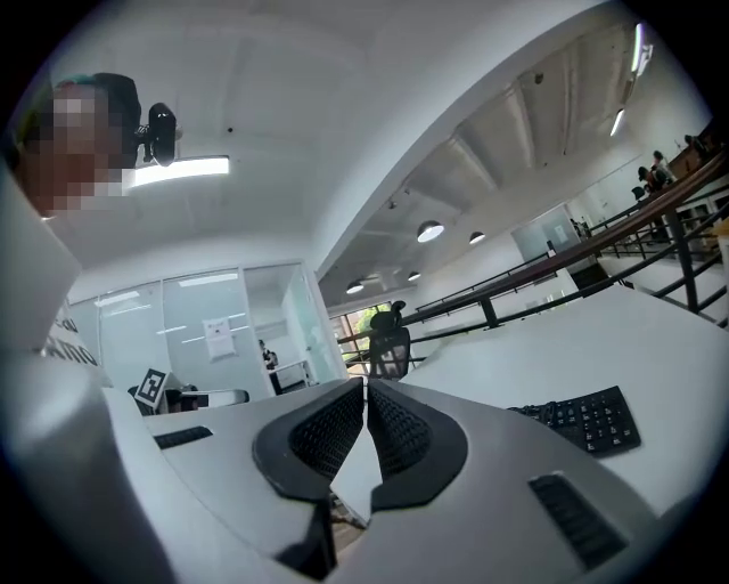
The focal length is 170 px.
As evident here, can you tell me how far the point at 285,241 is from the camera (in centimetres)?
228.8

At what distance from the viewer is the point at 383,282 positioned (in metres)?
4.927

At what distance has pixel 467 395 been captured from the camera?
1.215ft

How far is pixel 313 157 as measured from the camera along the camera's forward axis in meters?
1.881

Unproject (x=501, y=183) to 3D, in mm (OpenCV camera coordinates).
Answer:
(3745, -3140, 3637)

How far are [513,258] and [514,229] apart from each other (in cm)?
90.7

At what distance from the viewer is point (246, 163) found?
60.67 inches

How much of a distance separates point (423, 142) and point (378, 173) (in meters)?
0.416

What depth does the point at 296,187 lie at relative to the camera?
86.18 inches

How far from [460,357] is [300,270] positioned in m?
2.272

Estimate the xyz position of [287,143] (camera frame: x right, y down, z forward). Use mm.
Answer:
(-991, -1826, 1563)

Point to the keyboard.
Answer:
[582,418]

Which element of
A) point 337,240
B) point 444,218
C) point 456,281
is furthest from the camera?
point 456,281

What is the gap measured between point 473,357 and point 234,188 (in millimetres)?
2982

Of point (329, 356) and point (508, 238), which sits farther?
point (508, 238)

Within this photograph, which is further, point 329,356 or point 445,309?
point 329,356

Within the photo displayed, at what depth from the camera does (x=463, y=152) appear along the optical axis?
8.469ft

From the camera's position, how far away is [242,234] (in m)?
1.949
